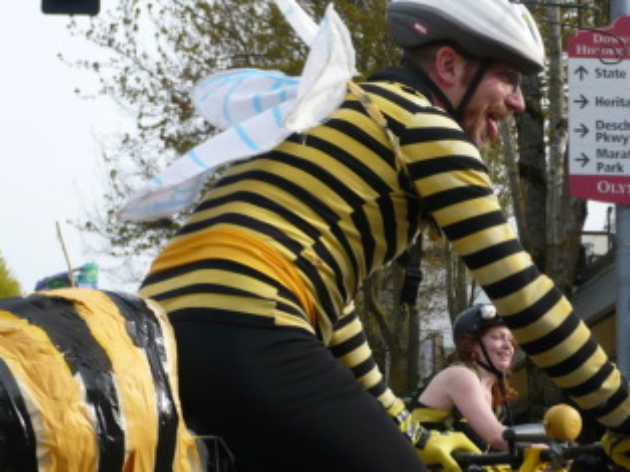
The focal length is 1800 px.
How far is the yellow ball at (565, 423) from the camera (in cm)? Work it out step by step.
Opposite edges: (542, 422), (582, 422)
Real span: about 9.2 cm
Span in pixels = 582 - 542 = 40 px
Distance from the camera = focal length * real span / span in pixels = 1800 * 9.2 / 40 = 414.0 cm
